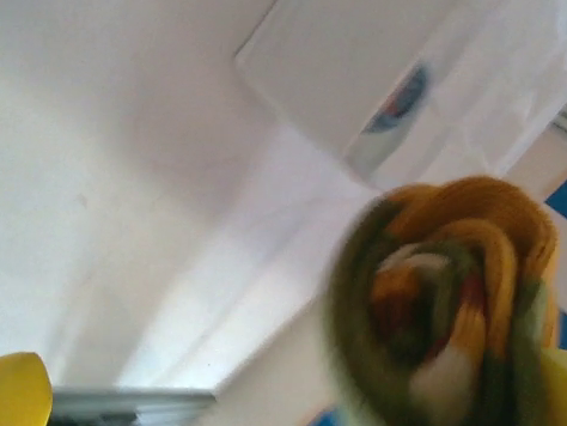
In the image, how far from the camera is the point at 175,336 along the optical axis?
0.513m

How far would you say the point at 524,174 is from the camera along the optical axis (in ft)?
2.499

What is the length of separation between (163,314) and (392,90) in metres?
0.330

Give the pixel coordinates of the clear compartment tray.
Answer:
(488, 58)

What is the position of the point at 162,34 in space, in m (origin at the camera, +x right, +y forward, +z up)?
(-0.067, 0.255, 0.099)

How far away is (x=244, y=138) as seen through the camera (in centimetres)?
36.2

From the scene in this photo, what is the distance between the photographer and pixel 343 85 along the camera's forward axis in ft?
0.821

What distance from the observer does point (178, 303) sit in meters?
0.469

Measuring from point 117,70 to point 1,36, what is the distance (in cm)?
6.0

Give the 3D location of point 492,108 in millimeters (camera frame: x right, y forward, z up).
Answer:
(187, 421, 94)

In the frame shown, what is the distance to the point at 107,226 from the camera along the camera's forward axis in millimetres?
329

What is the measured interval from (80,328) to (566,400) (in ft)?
1.262

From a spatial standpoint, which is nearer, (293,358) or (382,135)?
(382,135)

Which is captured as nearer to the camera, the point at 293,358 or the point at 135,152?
the point at 135,152

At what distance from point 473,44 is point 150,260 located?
0.294m

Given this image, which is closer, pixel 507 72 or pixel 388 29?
pixel 388 29

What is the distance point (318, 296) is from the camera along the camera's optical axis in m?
0.742

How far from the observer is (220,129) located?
33.7cm
